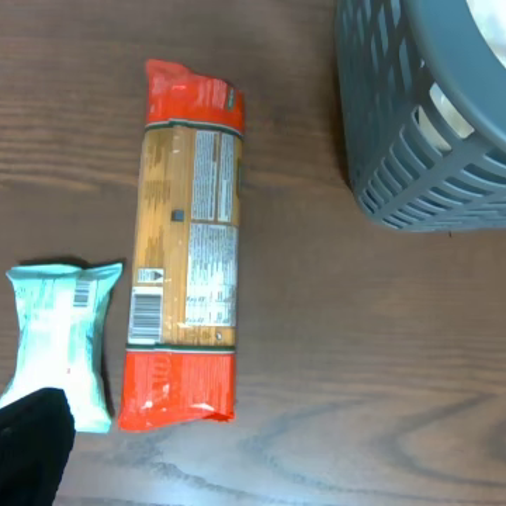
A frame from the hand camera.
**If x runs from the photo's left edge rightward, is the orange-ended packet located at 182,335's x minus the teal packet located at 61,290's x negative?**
no

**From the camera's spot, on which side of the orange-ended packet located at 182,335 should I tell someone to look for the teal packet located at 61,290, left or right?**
left

